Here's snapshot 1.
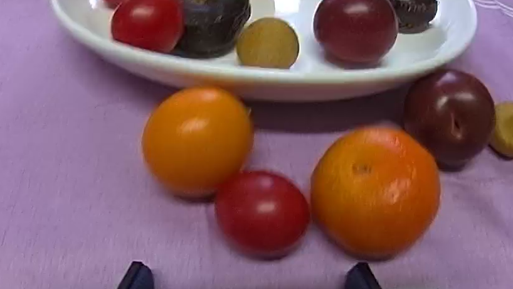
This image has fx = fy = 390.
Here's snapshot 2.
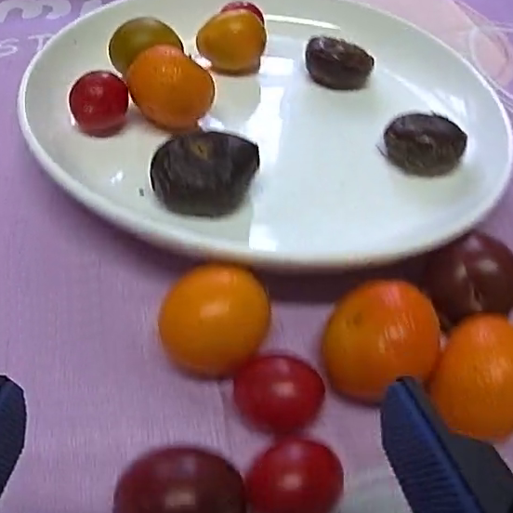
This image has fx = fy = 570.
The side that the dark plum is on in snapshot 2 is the left.
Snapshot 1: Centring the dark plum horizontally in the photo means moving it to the left.
